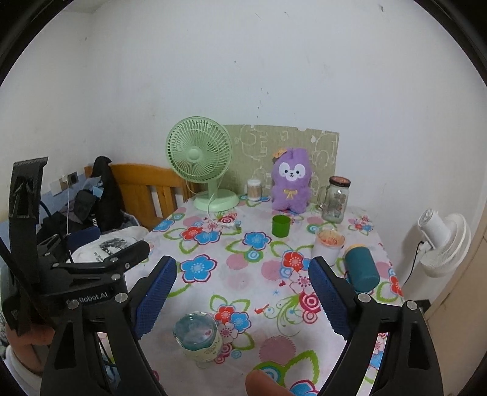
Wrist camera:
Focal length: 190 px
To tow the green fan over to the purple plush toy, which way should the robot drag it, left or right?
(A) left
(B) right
(B) right
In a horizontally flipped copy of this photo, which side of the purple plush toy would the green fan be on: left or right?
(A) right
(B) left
(A) right
